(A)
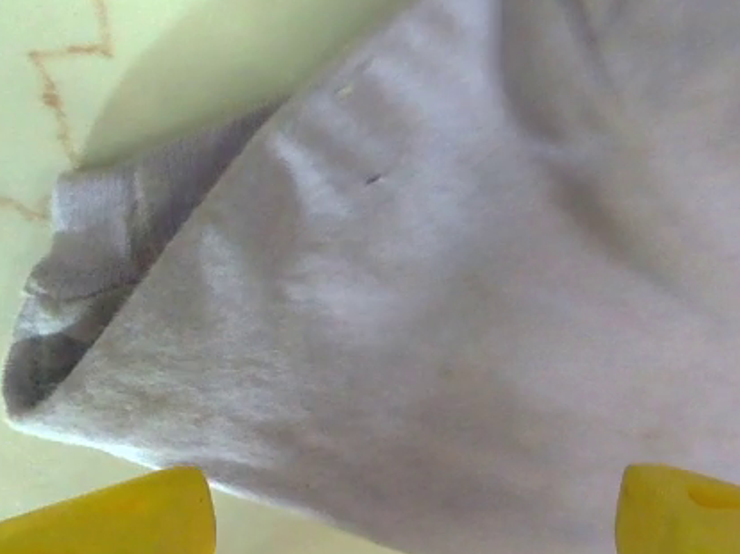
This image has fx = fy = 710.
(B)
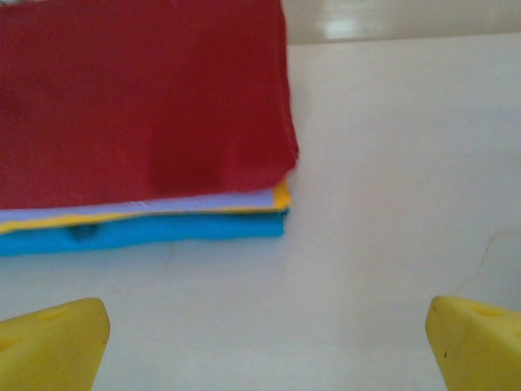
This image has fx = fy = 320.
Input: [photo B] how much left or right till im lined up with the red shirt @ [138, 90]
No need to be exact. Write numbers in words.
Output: Seven centimetres left
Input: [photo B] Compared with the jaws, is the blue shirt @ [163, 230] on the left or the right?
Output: Left
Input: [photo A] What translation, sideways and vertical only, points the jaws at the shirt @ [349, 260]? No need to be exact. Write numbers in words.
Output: One centimetre left, two centimetres up
